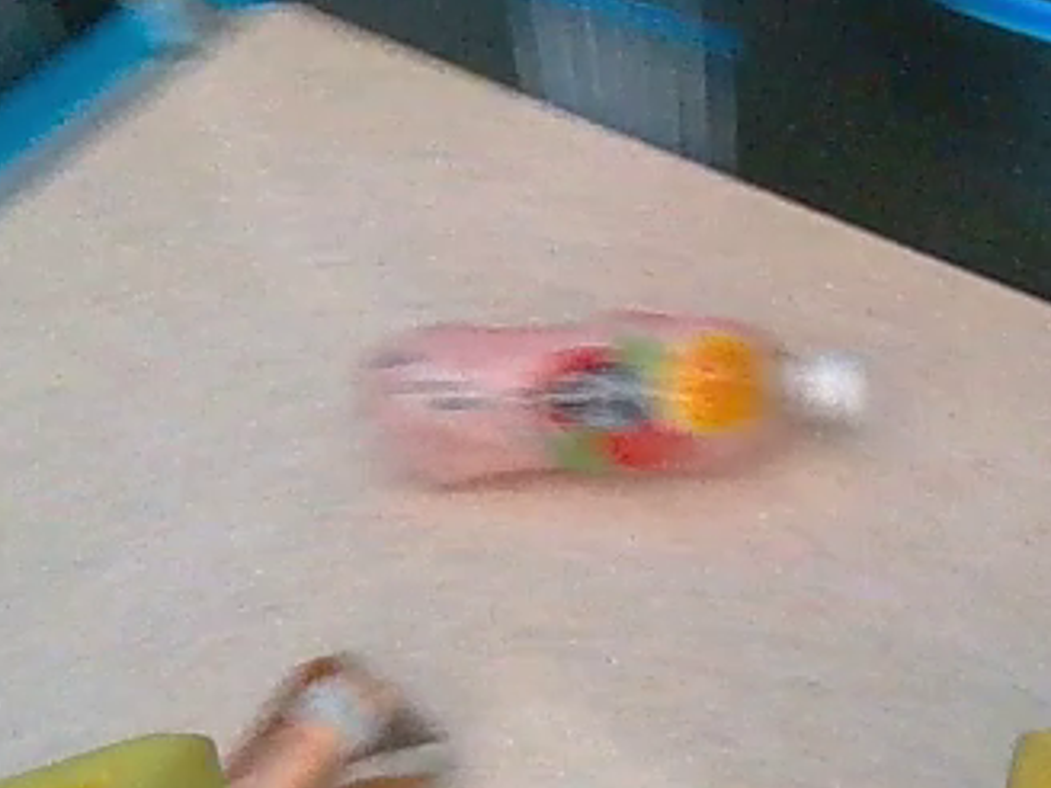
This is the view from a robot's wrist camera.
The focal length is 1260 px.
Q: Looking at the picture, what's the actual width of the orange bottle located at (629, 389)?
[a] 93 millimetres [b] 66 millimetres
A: [b]
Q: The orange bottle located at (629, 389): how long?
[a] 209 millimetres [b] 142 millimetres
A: [a]
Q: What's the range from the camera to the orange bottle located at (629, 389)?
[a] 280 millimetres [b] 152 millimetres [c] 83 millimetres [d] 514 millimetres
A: [d]
